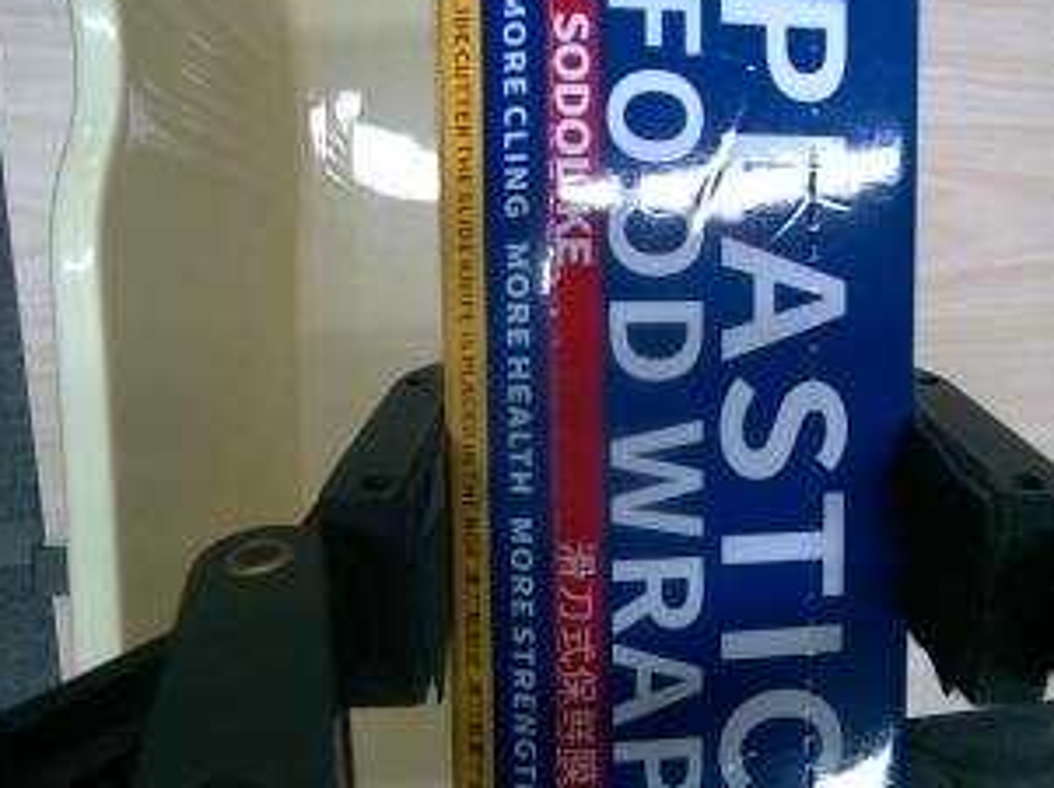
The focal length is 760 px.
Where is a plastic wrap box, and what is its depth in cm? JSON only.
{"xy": [705, 299], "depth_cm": 8.4}
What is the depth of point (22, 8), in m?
0.291
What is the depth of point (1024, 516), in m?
0.072
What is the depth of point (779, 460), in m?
0.085
